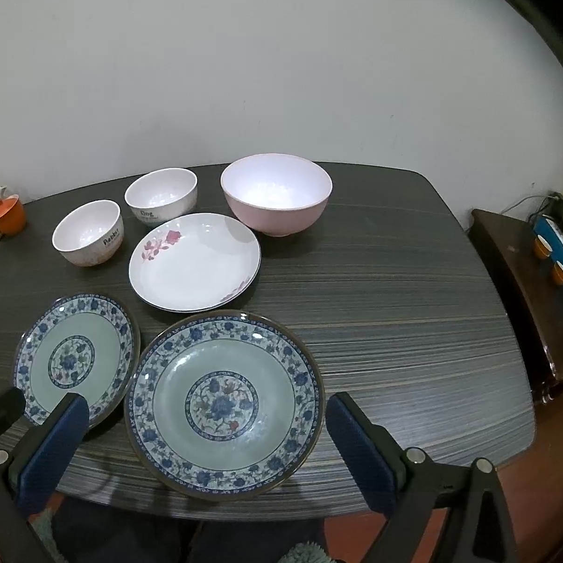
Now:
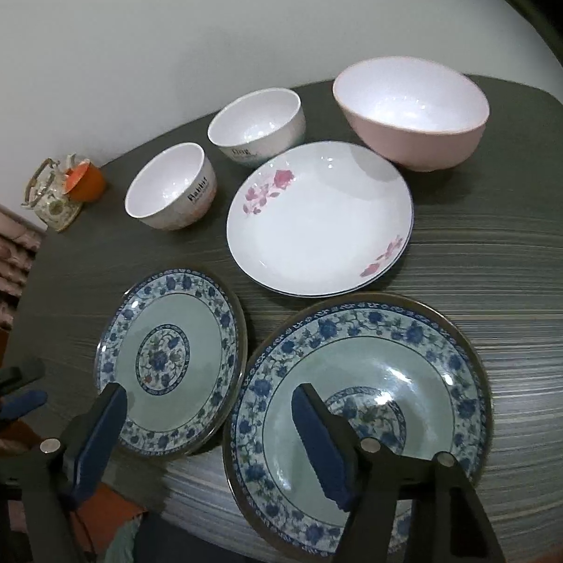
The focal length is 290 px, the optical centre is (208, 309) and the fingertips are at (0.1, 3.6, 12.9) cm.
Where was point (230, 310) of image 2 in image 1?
[128, 322]
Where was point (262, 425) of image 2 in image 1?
[152, 401]
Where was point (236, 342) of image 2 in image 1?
[132, 344]
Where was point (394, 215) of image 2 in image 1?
[248, 264]
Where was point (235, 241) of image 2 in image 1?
[134, 276]
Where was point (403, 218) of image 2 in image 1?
[253, 266]
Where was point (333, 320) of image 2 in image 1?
[200, 328]
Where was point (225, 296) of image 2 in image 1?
[124, 313]
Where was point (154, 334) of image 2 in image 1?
[65, 343]
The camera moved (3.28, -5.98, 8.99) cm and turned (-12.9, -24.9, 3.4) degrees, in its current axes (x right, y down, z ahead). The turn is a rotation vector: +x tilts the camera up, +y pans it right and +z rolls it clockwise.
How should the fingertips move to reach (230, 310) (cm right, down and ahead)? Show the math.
Same point in image 1: (128, 322)
Lens distortion: small
Corrected for the turn = (128, 322) rotated by (12.9, 24.9, -3.4) degrees = (256, 256)
Parallax in y = 256 - 310 = -54 px
Pixels from centre = 256 - 309 = -53 px
Depth = (focal length * move down - pixels from centre * move ahead) / parallax = (290 * (-5.98) - (-53) * 8.99) / (-54) = (-1734.2 - (-476.47)) / (-54) = -1257.73 / (-54) = 23.3 cm
Right of the camera = (x - centre x) * depth / focal length = (230 - 208) * 23.3 / 290 = 1.8 cm
Down from the camera = (y - centre y) * depth / focal length = (310 - 309) * 23.3 / 290 = 0.1 cm
Offset = (right, down, depth) - fingertips = (1.8, 0.1, 23.3) - (0.1, 3.6, 12.9) = (1.7, -3.5, 10.4) cm
Would the fingertips close on that exact spot? no
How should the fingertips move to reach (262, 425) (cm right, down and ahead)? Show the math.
Same point in image 1: (152, 401)
Lens distortion: small
Corrected for the turn = (152, 401) rotated by (12.9, 24.9, -3.4) degrees = (284, 332)
Parallax in y = 332 - 425 = -93 px
Pixels from centre = 332 - 309 = 23 px
Depth = (focal length * move down - pixels from centre * move ahead) / parallax = (290 * (-5.98) - 23 * 8.99) / (-93) = (-1734.2 - 206.77) / (-93) = -1940.97 / (-93) = 20.9 cm
Right of the camera ~ 4.2 cm
Down from the camera ~ 9.0 cm
Offset = (right, down, depth) - fingertips = (4.2, 9.0, 20.9) - (0.1, 3.6, 12.9) = (4.1, 5.4, 8.0) cm
Would the fingertips close on that exact spot? no
